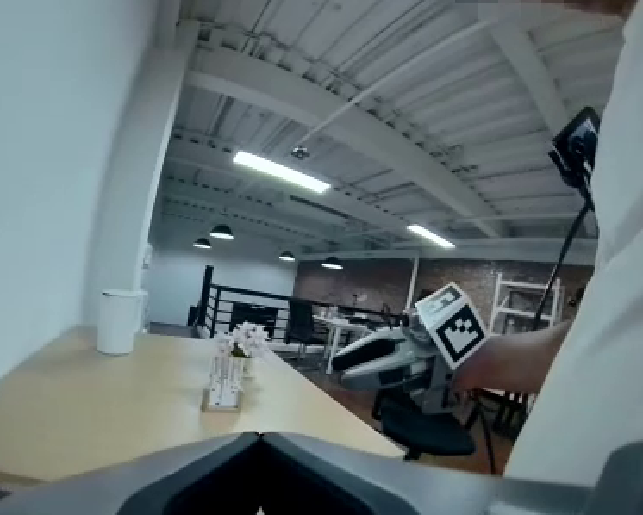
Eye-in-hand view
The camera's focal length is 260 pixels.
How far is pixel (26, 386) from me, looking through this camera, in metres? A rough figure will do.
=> Pixel (26, 386) sits about 0.30 m away.
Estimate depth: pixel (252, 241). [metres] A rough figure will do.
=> Approximately 4.44 m.
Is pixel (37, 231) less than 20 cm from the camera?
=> No.
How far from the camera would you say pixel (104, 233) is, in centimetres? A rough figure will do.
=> Close to 110 cm.
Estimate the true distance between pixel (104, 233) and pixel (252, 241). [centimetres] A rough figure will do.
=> It comes to 334 cm.
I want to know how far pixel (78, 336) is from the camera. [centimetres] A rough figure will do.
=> Around 71 cm.
